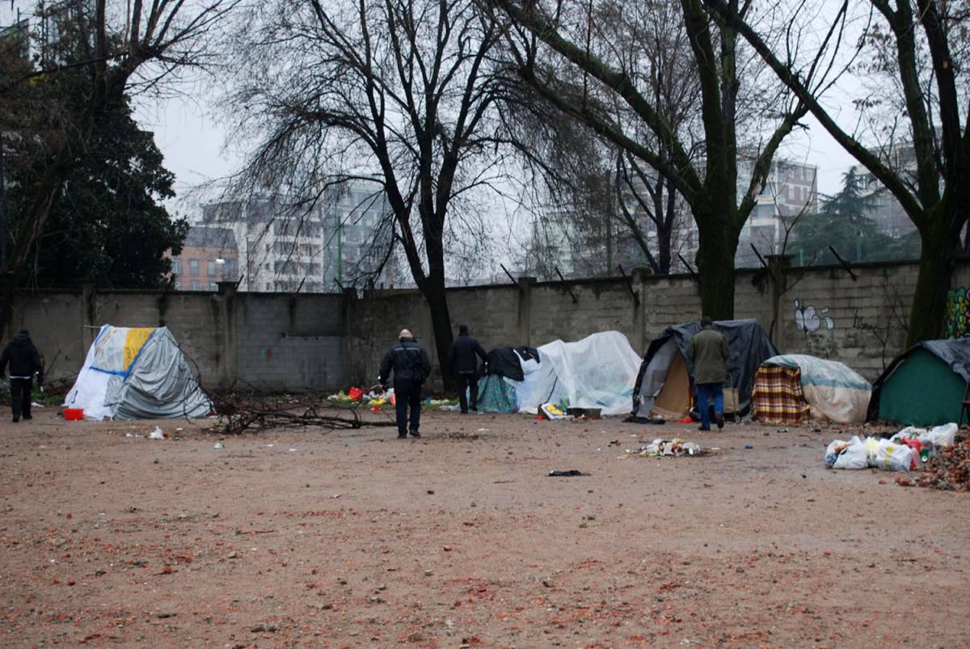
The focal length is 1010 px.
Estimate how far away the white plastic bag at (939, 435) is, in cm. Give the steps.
Endpoints: (924, 437), (958, 429)
Physical span ≈ 39.0 cm
Span in the image = √((958 − 924)² + (437 − 429)²) = 35 px
Distance = focal length × physical span ÷ span in the image = 1010 × 39.0 ÷ 35 = 1125.4 cm
